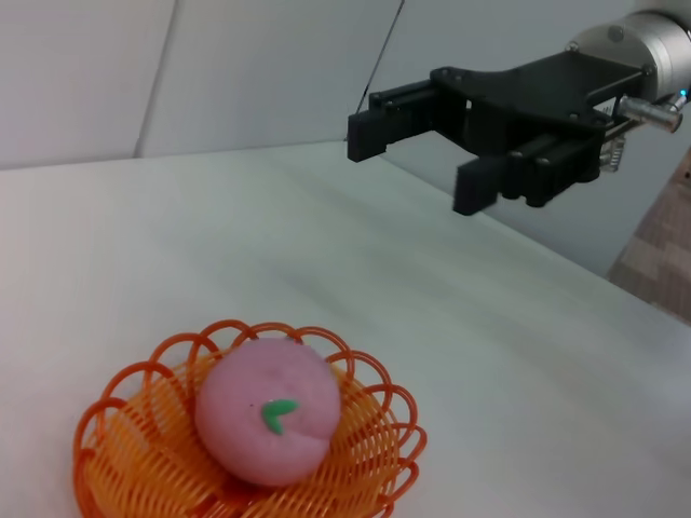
<question>How much distance separates the camera from pixel x=500, y=226 (cm)? Digits only.</question>
<answer>78.8</answer>
<question>Tell me by how much pixel x=233, y=105 is farther from the camera than pixel x=87, y=181. Measure in cm. Digits only.</question>
<answer>13.2</answer>
<question>How far apart are pixel x=251, y=270 and pixel x=233, y=105 in real space, point to point (cm)? Digits only.</question>
<answer>22.0</answer>
<question>Please determine how far apart pixel x=500, y=226 and pixel x=303, y=382 are. Measure in cm. Digits only.</question>
<answer>57.0</answer>
<question>Estimate the camera's range to pixel x=560, y=493. Measure in cm. Digits only.</question>
<answer>37.1</answer>
<question>Identify the one closer to the camera: pixel x=251, y=270 or pixel x=407, y=444.</question>
<answer>pixel x=407, y=444</answer>
